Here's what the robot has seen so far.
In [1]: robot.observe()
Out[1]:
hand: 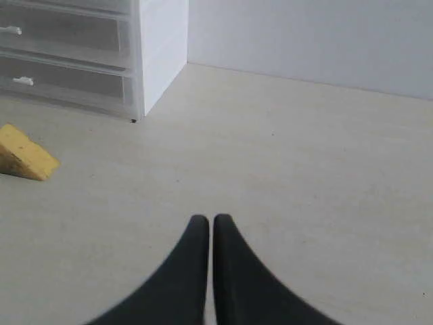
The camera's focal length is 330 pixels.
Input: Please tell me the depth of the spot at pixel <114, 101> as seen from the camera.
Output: approximately 18.8 in
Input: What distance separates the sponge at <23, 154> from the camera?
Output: approximately 14.6 in
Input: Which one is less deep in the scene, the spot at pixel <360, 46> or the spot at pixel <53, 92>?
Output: the spot at pixel <53, 92>
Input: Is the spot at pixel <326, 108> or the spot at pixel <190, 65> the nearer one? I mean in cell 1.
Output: the spot at pixel <326, 108>
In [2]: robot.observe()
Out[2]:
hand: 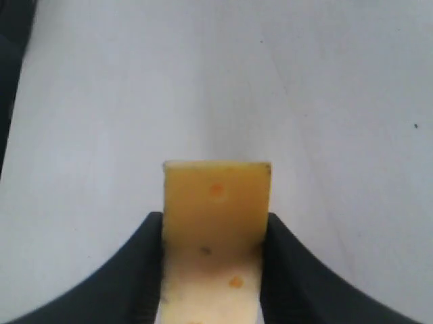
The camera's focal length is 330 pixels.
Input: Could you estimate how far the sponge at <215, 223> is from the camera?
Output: approximately 3.9 in
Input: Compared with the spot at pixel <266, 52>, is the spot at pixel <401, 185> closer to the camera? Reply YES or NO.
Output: YES
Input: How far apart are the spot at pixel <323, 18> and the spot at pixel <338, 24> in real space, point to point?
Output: approximately 0.4 in
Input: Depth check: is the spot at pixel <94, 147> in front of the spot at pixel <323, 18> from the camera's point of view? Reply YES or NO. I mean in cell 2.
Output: NO
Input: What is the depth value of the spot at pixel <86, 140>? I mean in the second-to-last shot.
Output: approximately 17.3 in
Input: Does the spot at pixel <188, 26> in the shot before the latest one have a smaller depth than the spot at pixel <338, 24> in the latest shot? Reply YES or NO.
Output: NO
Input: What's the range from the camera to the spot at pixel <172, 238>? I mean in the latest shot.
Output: approximately 3.9 in
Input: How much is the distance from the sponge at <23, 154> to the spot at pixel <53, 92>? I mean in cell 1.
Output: approximately 6.0 in
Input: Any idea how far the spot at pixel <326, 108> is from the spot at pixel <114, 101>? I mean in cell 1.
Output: approximately 13.4 in
